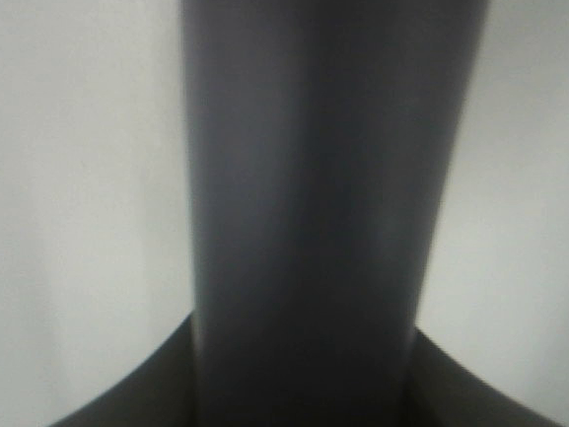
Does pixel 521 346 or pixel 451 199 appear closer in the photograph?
pixel 451 199

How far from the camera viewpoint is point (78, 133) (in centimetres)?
15.6

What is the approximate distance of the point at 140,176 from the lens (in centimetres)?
16.4

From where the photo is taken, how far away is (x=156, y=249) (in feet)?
0.590

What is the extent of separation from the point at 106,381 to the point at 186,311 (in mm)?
56

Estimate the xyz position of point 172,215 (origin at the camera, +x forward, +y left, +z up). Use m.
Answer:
(0.172, 0.039, -0.001)

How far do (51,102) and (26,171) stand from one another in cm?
2.8

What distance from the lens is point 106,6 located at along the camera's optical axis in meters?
0.135

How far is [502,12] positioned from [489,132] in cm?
3.6

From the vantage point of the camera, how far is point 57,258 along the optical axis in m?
0.183

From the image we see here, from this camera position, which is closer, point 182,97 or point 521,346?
point 182,97

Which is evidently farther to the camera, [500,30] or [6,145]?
[6,145]

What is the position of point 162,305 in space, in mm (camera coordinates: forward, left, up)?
(195, 48, -36)

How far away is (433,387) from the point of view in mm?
76

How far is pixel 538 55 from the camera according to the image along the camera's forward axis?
0.463 feet

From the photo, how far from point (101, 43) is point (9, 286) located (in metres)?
0.104

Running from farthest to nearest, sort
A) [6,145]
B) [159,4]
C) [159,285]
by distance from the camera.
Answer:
[159,285], [6,145], [159,4]

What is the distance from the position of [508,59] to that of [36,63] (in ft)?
0.449

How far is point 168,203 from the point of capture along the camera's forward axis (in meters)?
0.169

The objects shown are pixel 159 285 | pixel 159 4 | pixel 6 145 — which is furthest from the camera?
pixel 159 285

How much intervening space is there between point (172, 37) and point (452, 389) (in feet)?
0.376

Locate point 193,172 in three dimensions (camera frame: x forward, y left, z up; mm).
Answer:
(162, 30, 14)

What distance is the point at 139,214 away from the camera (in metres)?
0.172
